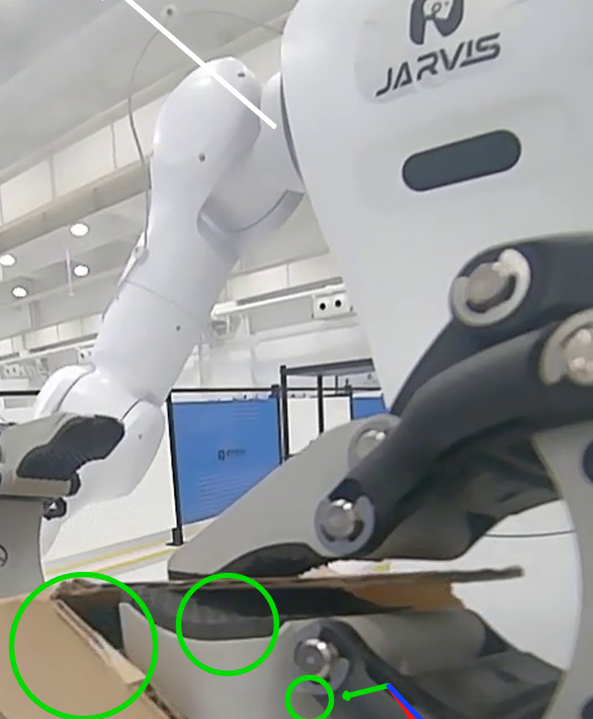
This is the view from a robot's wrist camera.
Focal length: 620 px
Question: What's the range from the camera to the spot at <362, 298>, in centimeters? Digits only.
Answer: 53.8

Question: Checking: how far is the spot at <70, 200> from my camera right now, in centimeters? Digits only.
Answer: 581.5

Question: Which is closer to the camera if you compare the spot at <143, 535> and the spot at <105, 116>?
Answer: spot at <143, 535>

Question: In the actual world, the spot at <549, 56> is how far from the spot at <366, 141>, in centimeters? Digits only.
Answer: 11.0

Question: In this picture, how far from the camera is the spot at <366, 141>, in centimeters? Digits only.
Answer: 47.2

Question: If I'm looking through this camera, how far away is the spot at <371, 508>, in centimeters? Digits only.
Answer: 8.5

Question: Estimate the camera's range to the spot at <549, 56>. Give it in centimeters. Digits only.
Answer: 41.0

